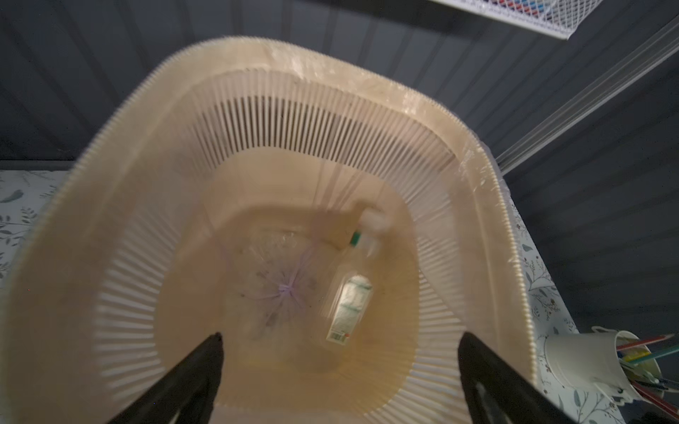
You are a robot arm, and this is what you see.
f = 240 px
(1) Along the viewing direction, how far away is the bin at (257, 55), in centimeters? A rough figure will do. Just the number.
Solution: 18
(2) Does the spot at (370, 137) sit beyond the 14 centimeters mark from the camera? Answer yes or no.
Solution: Yes.
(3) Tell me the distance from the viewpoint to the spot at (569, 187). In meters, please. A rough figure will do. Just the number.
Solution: 0.57
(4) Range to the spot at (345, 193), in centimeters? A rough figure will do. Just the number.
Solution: 32
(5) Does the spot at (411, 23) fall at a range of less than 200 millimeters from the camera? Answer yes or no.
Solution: No.
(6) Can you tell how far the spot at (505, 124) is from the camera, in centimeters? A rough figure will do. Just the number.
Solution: 57
